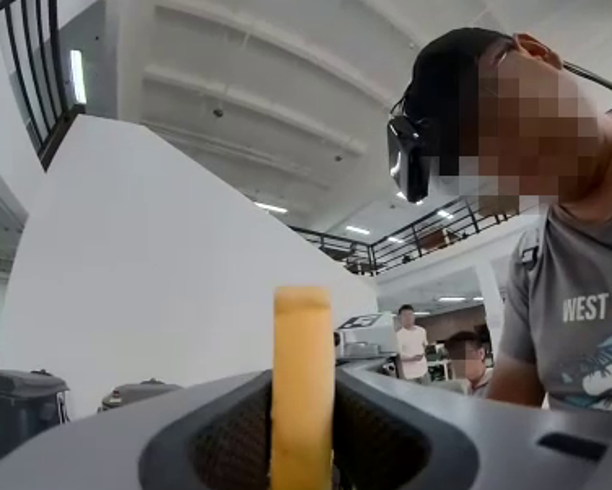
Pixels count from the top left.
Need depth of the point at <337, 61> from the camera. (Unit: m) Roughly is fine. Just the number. 4.61
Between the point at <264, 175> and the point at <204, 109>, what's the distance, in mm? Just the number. 2642
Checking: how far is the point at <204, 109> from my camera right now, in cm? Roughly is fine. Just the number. 510
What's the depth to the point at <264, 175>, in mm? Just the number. 7261
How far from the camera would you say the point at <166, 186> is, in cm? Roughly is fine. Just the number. 230
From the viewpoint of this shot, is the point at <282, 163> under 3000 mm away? No.
